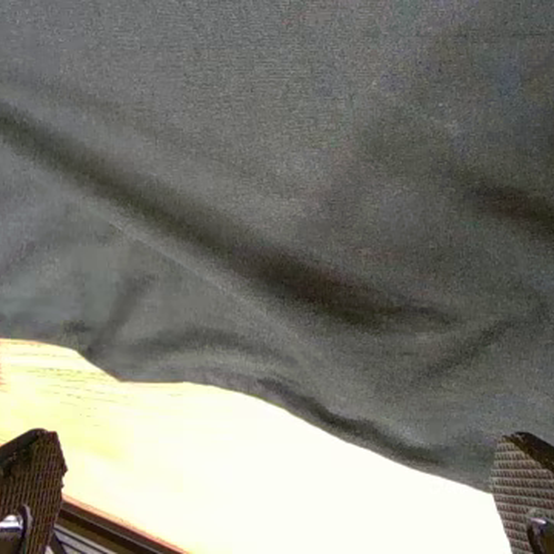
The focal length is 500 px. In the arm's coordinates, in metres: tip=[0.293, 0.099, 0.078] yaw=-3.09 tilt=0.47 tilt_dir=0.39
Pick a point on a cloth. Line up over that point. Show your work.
Cloth: pixel (390, 214)
Spot straight below the gripper: (396, 249)
Offset right in the image: about -0.003 m
Offset up in the image: about 0.011 m
Image right, in the arm's axes = (cos(yaw), sin(yaw)) = (cos(-3.09), sin(-3.09)) = (-0.999, -0.052)
Image up, in the arm's axes = (-sin(yaw), cos(yaw)) = (0.052, -0.999)
Move = offset right * image right + offset up * image up = -0.003 * (-0.999, -0.052) + 0.011 * (0.052, -0.999) = (0.004, -0.011) m
Goal = tip + move = (0.293, 0.099) + (0.004, -0.011) = (0.297, 0.088) m
Length of the move = sqrt(0.004^2 + (-0.011)^2) = 0.012 m
Lined up before the move (within 0.02 m)? 0.012 < 0.02, so yes
